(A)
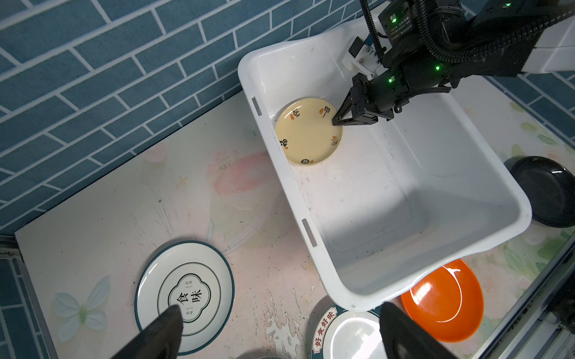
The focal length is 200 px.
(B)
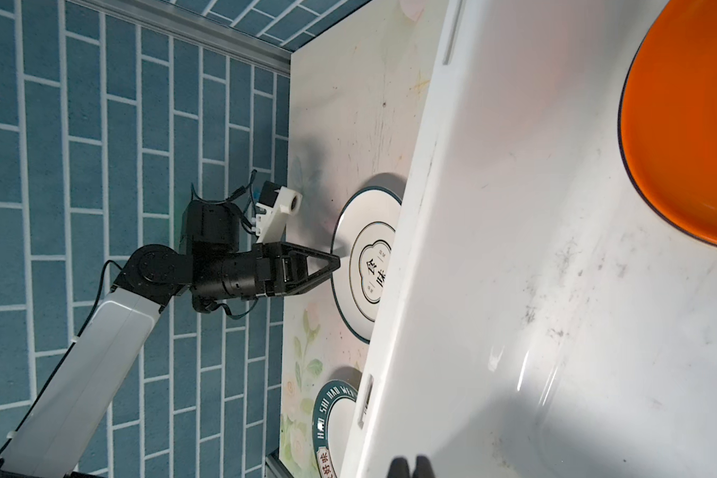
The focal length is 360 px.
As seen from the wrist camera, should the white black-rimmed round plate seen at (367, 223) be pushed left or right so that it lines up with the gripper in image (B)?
right

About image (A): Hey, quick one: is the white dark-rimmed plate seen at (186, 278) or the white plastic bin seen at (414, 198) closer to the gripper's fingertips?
the white dark-rimmed plate

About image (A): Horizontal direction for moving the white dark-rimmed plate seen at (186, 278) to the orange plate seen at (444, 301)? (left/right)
right

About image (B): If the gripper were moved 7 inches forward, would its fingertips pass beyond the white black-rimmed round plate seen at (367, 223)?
no

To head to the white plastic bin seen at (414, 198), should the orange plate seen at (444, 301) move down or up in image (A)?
up

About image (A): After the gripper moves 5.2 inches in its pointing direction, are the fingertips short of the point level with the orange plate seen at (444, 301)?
yes

